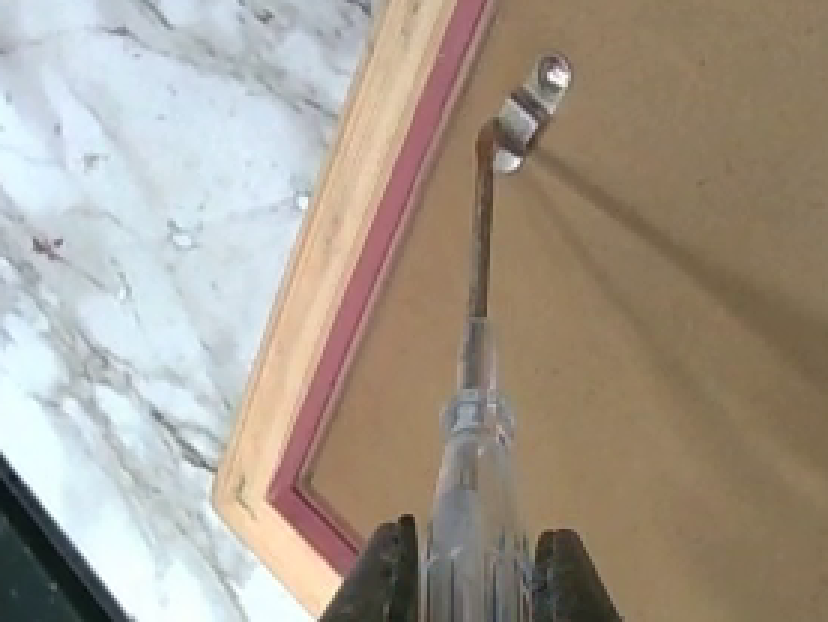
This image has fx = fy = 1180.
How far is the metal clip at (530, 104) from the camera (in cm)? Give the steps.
Actual size: about 2.3 cm
Endpoints: (493, 169), (559, 55)
Size in pixels = sqrt((559 - 493)^2 + (169 - 55)^2) = 132 px
Distance from the camera = focal length * actual size / size in pixels = 1180 * 2.3 / 132 = 20.6 cm
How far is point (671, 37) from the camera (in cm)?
17.9
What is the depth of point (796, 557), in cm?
18.8
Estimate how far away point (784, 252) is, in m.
0.177
